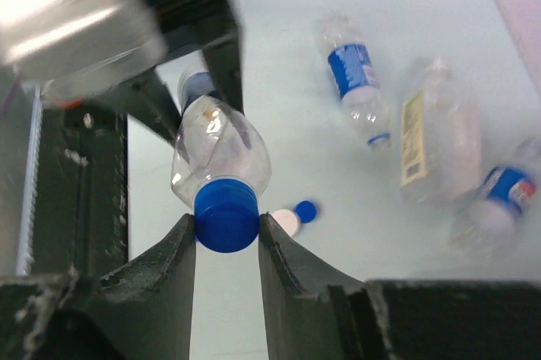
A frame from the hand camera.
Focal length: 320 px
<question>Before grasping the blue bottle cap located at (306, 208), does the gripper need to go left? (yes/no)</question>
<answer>No.</answer>
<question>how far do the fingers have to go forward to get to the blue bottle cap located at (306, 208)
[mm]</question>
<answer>Approximately 173 mm.</answer>
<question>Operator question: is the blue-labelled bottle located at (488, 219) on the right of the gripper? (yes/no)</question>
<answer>Yes.</answer>
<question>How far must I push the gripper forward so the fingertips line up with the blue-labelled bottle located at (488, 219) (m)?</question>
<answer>Approximately 0.148 m.</answer>
